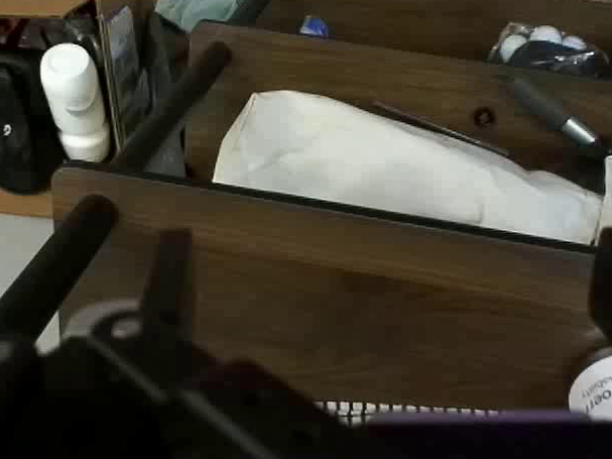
closer to camera (the point at [546, 20] vs the point at [519, 438]) - The point at [519, 438]
the point at [575, 21] z-depth - 100.8 centimetres
the point at [297, 188] depth (from camera) - 70.4 centimetres
proximity winner the point at [461, 203] vs the point at [471, 370] - The point at [471, 370]
lens-to-point at [395, 186] distance - 68.8 centimetres
spatial distance the point at [395, 186] to the point at [575, 21] - 48.8 centimetres
